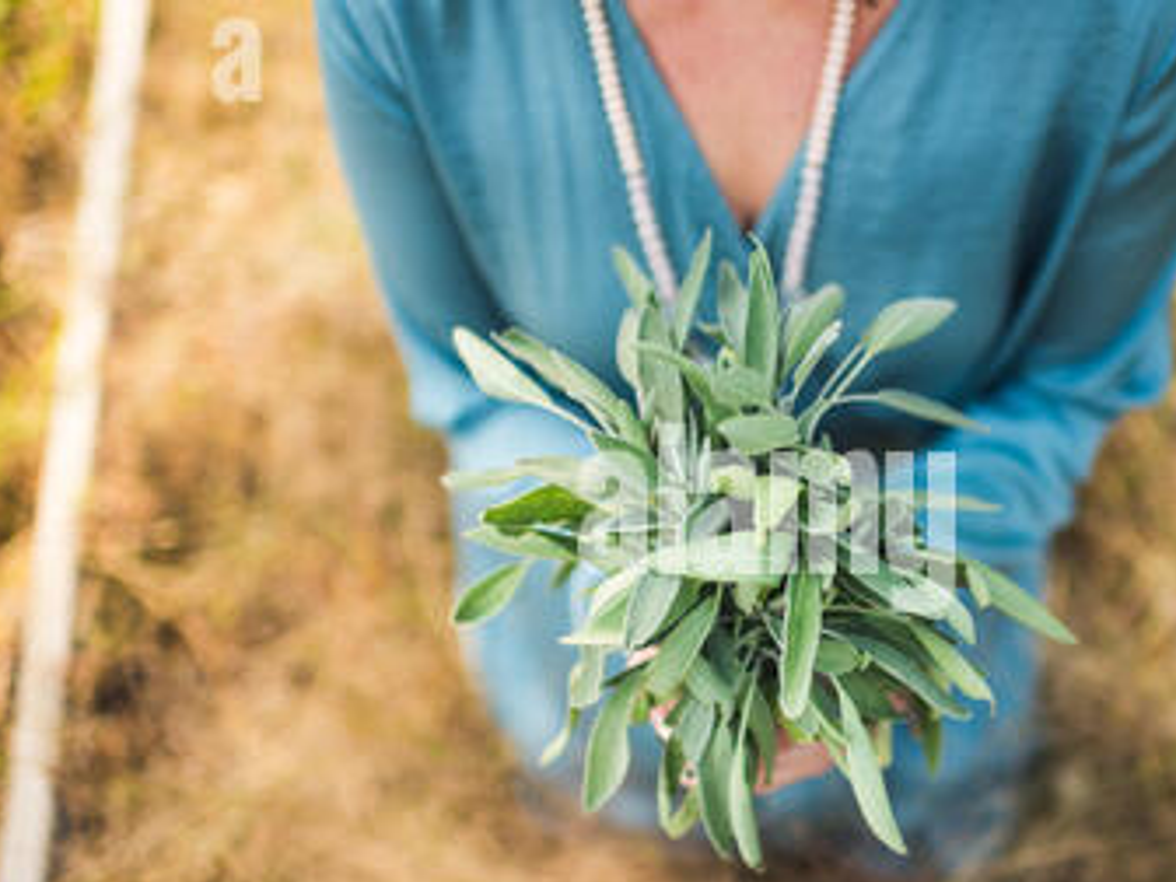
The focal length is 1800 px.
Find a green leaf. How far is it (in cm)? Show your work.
Position in the image: (866, 778)
Endpoints: (838, 691), (897, 852)
Span in pixels = sqrt((897 - 838)**2 + (852 - 691)**2) = 171 px
Real span ~ 6.5 cm
Distance = focal length * real span / span in pixels = 1800 * 6.5 / 171 = 68.4 cm
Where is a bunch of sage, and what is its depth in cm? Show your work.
Position in the image: (736, 547)
Endpoints: (617, 253), (897, 848)
Span in pixels = sqrt((897 - 617)**2 + (848 - 253)**2) = 658 px
Real span ~ 24.8 cm
Distance = focal length * real span / span in pixels = 1800 * 24.8 / 658 = 67.8 cm
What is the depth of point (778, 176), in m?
0.778
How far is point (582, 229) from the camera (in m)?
0.776
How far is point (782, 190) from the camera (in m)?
0.757
